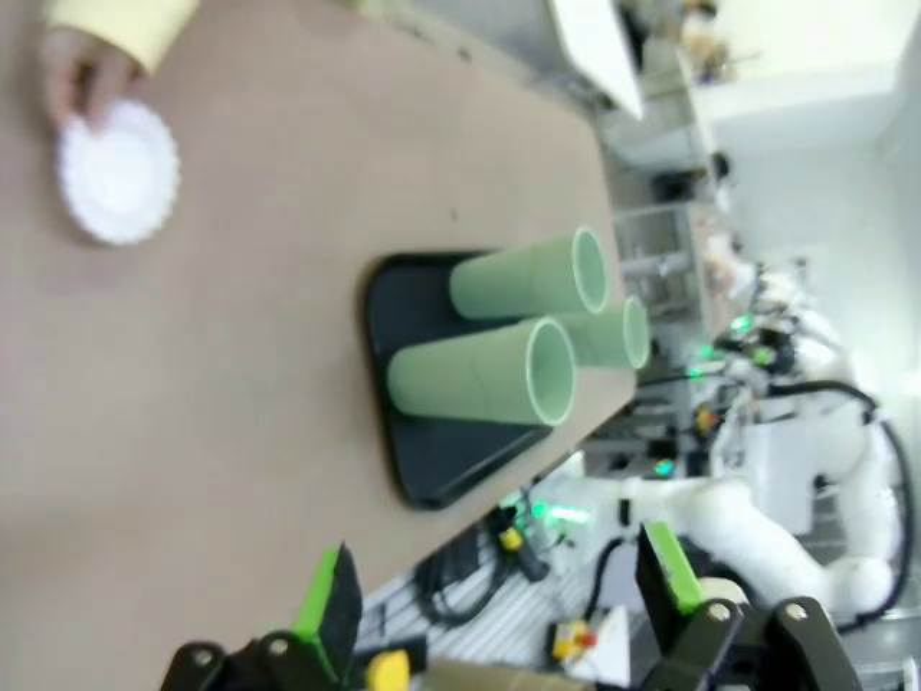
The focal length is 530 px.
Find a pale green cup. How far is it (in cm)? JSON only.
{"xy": [513, 373], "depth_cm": 40.5}
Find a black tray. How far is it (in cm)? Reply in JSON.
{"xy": [439, 457], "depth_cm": 54.4}
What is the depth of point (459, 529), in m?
0.563
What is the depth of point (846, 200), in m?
3.523
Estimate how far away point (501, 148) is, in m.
0.711
